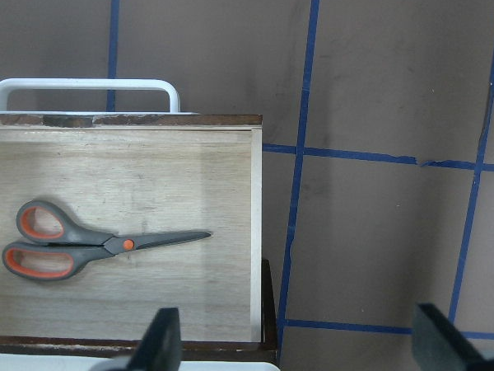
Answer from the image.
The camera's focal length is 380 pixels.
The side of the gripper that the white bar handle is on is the left.
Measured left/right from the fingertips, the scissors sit 0.21 m to the left.
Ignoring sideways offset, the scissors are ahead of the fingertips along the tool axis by 0.22 m.
